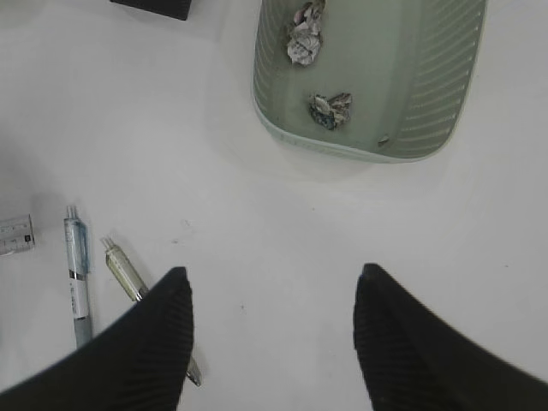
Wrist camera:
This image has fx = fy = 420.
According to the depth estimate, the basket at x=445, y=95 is 326 millimeters from the camera.
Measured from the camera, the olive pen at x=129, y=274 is 359 millimeters away.
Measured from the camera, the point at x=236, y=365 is 366 millimeters away.
